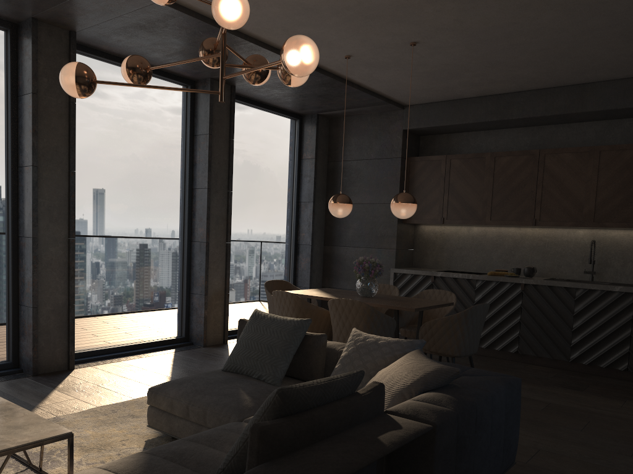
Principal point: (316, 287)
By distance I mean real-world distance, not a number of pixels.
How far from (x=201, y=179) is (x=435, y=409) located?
454 cm

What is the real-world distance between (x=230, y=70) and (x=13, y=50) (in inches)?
78.2

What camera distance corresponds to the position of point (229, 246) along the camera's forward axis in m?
6.42

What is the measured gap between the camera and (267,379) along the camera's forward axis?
343 cm

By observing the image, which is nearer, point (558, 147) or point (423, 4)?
point (423, 4)

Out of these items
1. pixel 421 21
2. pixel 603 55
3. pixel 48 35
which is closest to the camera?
pixel 421 21

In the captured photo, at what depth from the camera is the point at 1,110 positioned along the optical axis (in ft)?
15.2

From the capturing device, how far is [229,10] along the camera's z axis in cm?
265

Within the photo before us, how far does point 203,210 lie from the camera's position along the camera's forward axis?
614cm

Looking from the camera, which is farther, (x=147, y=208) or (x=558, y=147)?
(x=558, y=147)

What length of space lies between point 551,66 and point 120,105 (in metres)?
4.26

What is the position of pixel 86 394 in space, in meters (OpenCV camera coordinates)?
(-1.81, 0.85, 4.29)

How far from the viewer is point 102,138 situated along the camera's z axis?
5365mm

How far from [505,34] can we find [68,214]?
4.07 m

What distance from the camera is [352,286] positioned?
7655 mm

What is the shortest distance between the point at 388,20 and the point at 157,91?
2.70m

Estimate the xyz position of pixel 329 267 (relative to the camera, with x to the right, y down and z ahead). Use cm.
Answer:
(19, -28, 788)

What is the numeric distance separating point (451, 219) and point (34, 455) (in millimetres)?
5329

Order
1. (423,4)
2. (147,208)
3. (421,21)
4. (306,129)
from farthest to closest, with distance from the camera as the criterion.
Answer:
(306,129) > (147,208) > (421,21) > (423,4)

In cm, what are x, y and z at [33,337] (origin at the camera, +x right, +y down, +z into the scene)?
(-245, 43, 471)

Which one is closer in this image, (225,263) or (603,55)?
(603,55)

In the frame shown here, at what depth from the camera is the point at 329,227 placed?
25.8ft

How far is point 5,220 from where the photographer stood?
15.5ft
